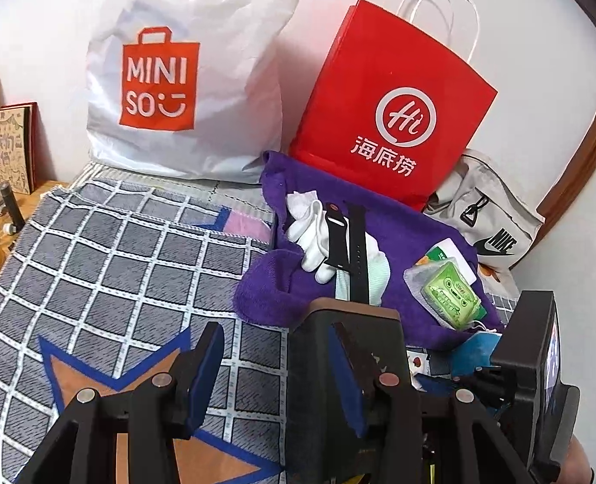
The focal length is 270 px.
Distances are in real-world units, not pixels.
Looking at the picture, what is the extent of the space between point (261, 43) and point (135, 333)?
25.7 centimetres

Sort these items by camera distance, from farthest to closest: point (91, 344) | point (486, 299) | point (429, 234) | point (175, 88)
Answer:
point (429, 234), point (486, 299), point (175, 88), point (91, 344)

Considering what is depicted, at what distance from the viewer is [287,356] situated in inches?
8.08

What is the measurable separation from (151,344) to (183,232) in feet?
0.388

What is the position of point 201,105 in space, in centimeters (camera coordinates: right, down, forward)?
(-8.3, -12.5, 20.6)

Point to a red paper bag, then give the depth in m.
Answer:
(392, 104), 0.284 m

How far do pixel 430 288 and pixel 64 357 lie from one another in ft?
1.235

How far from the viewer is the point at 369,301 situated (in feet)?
0.829

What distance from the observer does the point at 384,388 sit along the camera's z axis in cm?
7.1

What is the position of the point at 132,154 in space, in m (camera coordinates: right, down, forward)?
(-0.189, -0.106, 0.254)

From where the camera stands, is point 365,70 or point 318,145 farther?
point 318,145

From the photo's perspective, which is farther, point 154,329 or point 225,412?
point 154,329

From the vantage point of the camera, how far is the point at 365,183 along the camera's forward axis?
1.216 ft

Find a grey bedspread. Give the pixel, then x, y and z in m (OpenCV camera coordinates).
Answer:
(106, 273), at (-0.165, 0.024, 0.186)

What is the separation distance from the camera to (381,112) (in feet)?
0.965

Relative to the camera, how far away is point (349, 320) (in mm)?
175

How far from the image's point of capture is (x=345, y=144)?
0.331 meters

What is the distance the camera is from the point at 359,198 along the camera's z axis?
14.43 inches

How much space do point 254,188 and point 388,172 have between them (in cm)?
18.8
